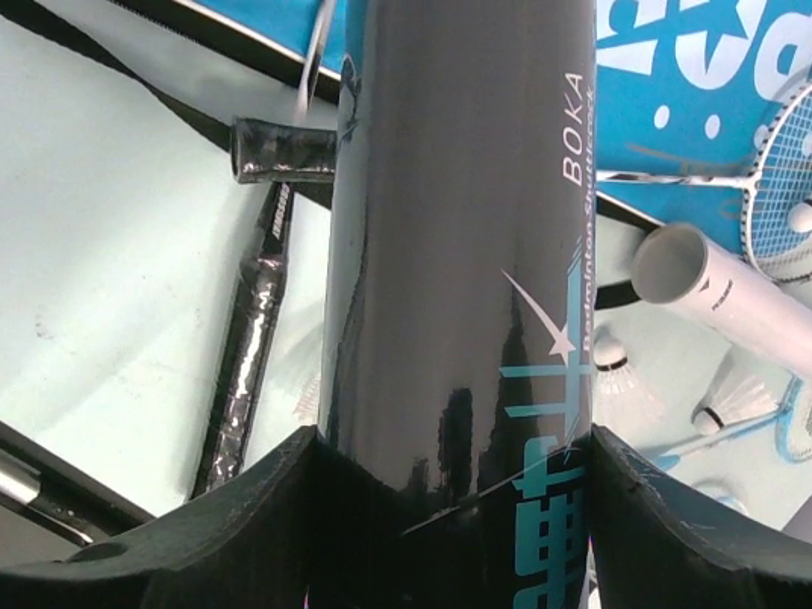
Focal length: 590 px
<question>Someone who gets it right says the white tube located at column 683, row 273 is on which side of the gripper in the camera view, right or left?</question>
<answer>right</answer>
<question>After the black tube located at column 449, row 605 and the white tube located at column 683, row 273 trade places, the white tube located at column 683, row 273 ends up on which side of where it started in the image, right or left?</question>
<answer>left</answer>
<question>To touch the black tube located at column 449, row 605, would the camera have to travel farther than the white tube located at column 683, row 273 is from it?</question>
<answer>no</answer>
